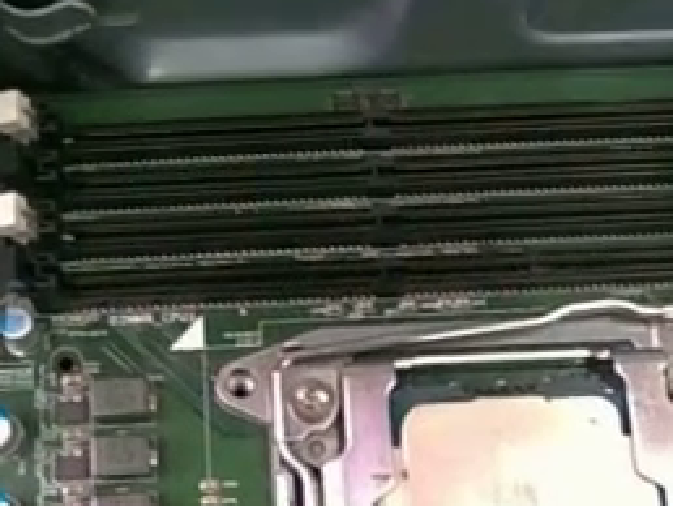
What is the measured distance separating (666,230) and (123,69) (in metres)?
0.111

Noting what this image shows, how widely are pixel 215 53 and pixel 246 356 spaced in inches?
2.44

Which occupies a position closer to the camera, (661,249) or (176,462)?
(176,462)

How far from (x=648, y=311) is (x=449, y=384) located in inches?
1.56

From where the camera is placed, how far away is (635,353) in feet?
0.634

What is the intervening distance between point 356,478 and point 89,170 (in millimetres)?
78

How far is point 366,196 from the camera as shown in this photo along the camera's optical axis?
0.205 meters

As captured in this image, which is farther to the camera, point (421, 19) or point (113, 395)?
point (421, 19)

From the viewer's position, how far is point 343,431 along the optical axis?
0.184 meters

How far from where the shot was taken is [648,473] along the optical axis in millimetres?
184

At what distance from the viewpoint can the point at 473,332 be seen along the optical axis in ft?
0.636

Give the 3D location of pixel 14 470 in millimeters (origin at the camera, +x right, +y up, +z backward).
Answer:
(-59, -40, -181)

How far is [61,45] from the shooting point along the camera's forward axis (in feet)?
0.656

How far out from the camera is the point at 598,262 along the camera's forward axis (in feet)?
0.667

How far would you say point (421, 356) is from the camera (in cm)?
19.0

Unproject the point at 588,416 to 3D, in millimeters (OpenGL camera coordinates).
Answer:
(44, -29, -186)

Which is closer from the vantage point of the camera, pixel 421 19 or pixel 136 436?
pixel 136 436

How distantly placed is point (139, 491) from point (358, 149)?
79mm

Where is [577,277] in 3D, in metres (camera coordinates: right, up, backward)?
(0.045, -0.005, -0.202)

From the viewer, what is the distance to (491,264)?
20.1cm

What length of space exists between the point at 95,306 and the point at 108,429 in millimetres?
24
